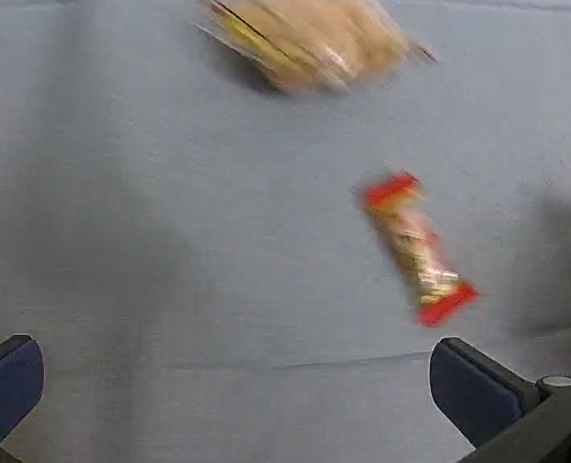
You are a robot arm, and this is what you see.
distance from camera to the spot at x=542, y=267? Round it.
29 cm
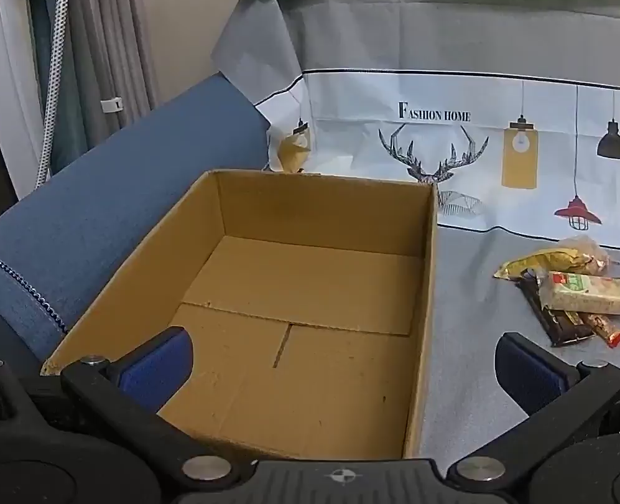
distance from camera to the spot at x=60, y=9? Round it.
71 cm
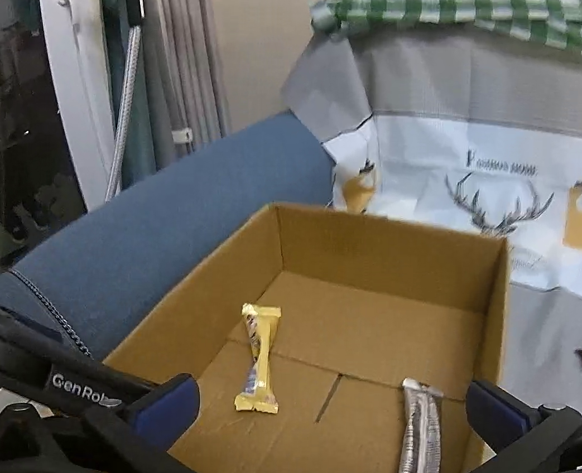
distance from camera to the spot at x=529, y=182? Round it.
61 cm
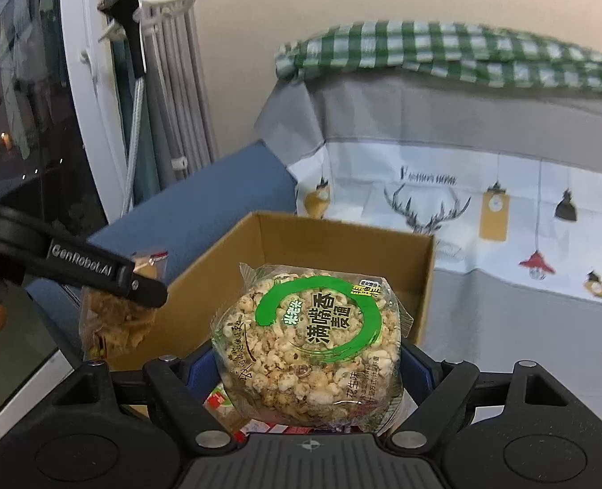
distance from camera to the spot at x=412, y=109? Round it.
64 cm
